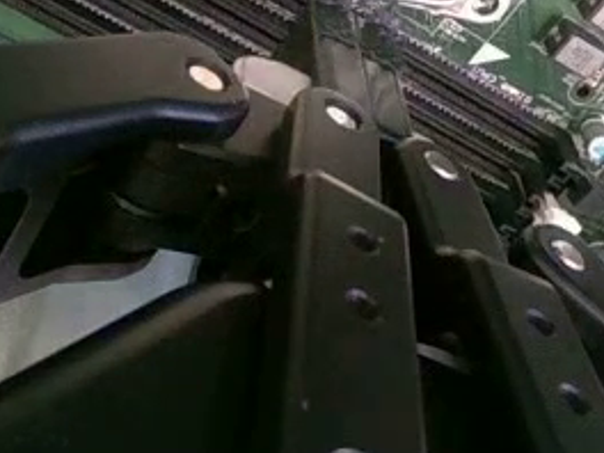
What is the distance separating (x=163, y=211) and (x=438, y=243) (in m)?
0.032

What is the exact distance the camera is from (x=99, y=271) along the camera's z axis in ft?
0.359

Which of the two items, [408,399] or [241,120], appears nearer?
[408,399]

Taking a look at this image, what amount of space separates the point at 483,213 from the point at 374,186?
19 millimetres

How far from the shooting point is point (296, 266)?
8.5 centimetres

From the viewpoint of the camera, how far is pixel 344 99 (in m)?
0.123

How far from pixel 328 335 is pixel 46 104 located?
3.8cm

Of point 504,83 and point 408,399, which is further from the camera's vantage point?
point 504,83

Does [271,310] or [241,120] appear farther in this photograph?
[241,120]

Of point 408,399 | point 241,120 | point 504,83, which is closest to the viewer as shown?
point 408,399

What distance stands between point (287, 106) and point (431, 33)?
0.075m

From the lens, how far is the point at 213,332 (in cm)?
8.2

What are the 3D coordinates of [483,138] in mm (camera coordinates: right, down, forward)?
(41, -20, 204)

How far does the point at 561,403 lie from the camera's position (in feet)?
0.278

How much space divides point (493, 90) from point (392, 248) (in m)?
0.114

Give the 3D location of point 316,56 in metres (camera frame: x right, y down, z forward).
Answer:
(0.002, -0.026, 0.137)

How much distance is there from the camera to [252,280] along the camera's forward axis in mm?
91

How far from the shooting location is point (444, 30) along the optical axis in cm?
18.9

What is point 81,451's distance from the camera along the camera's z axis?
66 millimetres

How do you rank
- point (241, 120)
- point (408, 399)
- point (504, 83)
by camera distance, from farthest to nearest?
point (504, 83) > point (241, 120) > point (408, 399)

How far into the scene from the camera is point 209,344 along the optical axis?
0.080 metres

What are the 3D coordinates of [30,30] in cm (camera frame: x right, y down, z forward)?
(-5.8, -4.1, 18.8)

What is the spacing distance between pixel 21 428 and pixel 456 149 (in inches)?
6.06
